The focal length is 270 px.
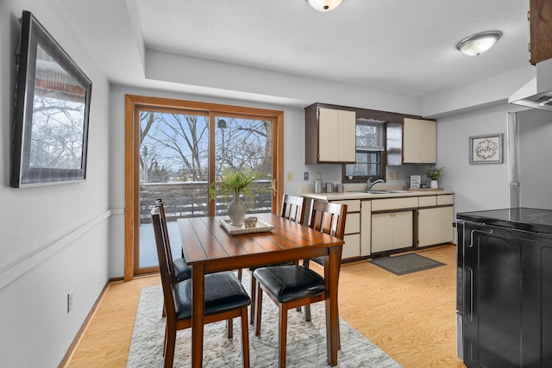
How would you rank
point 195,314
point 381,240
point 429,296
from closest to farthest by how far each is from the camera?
point 195,314 < point 429,296 < point 381,240

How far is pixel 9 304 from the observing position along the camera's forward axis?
3.69 ft

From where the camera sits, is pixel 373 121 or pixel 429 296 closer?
pixel 429 296

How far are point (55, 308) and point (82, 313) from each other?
544 mm

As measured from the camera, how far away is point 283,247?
150 cm

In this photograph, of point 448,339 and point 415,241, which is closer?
point 448,339

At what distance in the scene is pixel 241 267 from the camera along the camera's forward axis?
4.63ft

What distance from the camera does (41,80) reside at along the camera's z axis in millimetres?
1288

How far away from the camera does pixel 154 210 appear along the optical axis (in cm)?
151

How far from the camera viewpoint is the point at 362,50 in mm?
2742

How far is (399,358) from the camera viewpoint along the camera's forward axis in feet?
5.59

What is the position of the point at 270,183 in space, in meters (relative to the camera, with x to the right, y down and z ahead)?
(-0.08, -0.01, 3.67)

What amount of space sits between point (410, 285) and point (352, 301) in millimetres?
781

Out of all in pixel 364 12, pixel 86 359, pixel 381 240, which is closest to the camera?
pixel 86 359

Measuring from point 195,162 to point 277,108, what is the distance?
132 centimetres

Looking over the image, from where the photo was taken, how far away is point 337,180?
4.05 m

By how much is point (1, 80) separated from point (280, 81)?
2.63 meters

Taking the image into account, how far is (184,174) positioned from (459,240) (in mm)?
2797

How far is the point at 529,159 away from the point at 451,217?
8.76 feet

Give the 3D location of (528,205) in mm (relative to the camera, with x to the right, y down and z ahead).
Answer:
(1828, 156, 1924)

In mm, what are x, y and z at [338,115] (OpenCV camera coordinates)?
(862, -951, 3660)

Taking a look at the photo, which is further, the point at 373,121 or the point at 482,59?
the point at 373,121

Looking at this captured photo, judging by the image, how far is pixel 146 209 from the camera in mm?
3115
